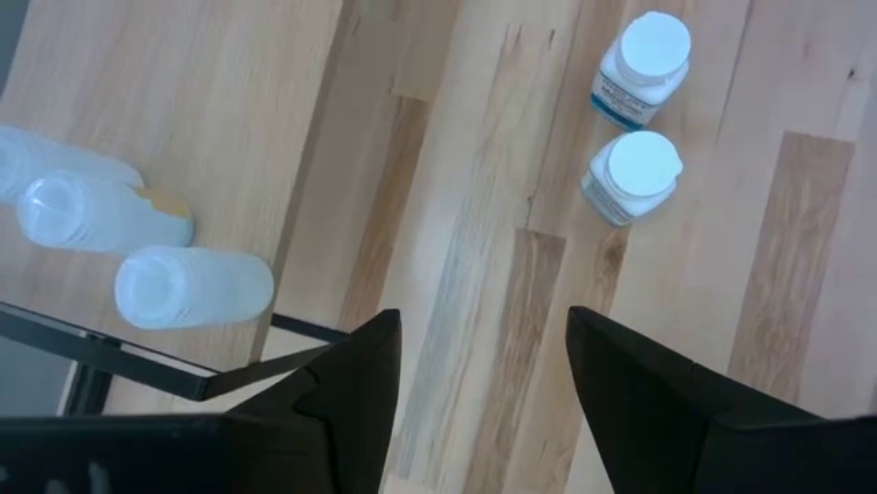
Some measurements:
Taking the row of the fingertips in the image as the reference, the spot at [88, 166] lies above it.
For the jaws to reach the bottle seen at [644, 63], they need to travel 0.111 m to the right, 0.071 m up and 0.191 m forward.
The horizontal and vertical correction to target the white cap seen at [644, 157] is 0.108 m to the right and 0.019 m up.
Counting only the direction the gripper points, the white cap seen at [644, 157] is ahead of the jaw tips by 0.168 m.
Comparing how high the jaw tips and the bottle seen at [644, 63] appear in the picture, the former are lower.
